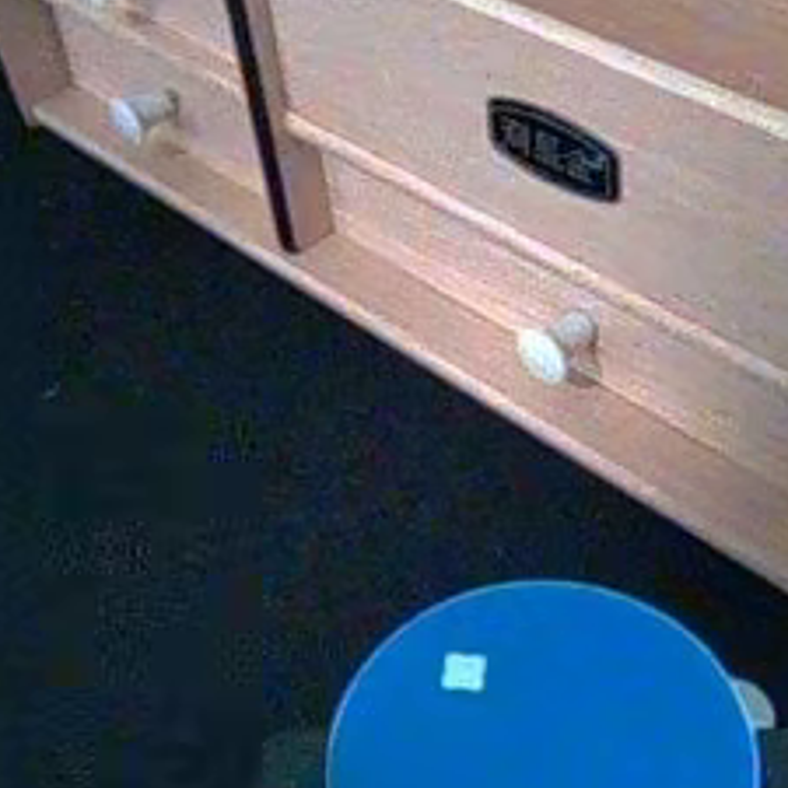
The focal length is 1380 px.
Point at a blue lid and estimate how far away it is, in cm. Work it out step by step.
Position in the image: (544, 754)
Opposite edges: (330, 775), (758, 775)
Apparent span = 758 − 330 = 428 px
True span ≈ 4.6 cm
Distance from the camera = focal length × true span / apparent span = 1380 × 4.6 / 428 = 14.8 cm
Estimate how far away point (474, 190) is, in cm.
26.8
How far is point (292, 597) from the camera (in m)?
0.260
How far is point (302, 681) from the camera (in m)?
0.246
